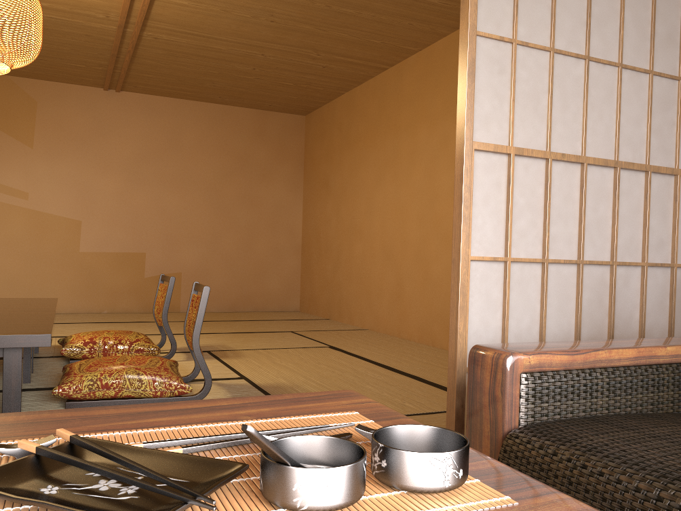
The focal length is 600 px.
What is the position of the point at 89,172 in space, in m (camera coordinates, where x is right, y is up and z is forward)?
(-2.77, 0.91, 6.67)

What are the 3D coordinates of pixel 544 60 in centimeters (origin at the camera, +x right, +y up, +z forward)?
(110, 106, 328)

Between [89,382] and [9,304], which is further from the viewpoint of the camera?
[9,304]

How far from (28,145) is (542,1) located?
5.38 m

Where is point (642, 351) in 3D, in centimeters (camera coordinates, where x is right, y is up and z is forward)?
(63, -20, 125)

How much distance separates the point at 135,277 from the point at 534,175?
5.06 m

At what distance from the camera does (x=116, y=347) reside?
3661 mm

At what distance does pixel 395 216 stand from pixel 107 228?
11.0ft

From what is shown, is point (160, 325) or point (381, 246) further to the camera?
point (381, 246)

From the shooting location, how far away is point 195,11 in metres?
4.53

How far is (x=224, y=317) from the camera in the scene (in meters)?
6.70

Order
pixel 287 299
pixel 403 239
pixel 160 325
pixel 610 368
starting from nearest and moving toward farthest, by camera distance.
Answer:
pixel 610 368 → pixel 160 325 → pixel 403 239 → pixel 287 299

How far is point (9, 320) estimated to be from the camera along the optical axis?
2.79 meters

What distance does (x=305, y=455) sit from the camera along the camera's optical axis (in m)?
0.51

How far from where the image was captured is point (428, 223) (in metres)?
5.01

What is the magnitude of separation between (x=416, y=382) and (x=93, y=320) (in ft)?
12.6

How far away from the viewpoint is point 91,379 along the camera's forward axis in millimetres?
2618

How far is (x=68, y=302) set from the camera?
6.59 m

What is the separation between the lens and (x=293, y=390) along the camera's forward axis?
10.2 ft

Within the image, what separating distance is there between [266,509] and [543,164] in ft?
9.57

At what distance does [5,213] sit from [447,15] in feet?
16.0

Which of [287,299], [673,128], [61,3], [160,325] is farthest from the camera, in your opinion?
[287,299]

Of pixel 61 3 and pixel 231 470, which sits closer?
pixel 231 470
